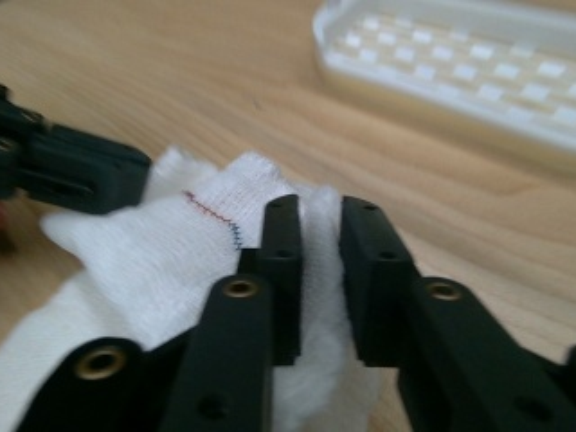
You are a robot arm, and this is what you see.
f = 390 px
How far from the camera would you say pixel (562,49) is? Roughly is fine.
18 centimeters.

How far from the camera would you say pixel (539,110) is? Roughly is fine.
16 centimeters.

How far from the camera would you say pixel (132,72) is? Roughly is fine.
26 centimeters.

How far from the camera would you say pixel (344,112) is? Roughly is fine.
20 centimeters.

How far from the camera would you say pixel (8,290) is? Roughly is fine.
17 centimeters.

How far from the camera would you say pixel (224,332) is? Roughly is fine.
6 centimeters.

